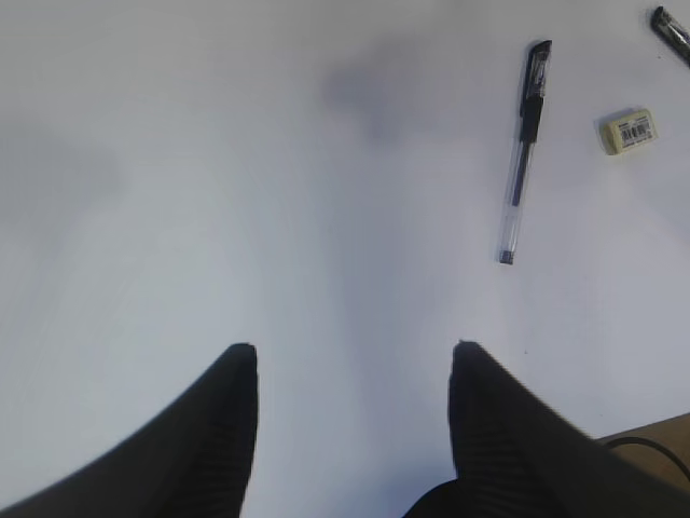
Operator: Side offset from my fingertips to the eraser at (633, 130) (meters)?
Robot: 0.192 m to the right to line up with the eraser at (633, 130).
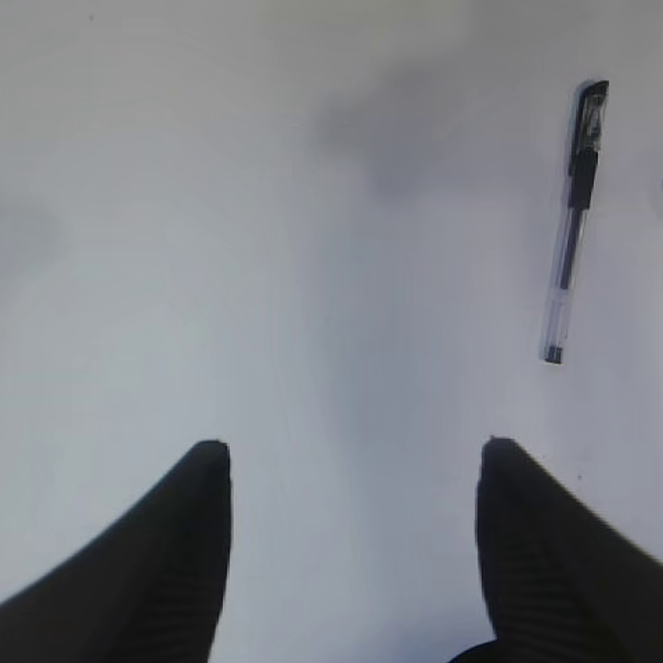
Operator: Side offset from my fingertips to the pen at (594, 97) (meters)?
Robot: 0.128 m to the right to line up with the pen at (594, 97).
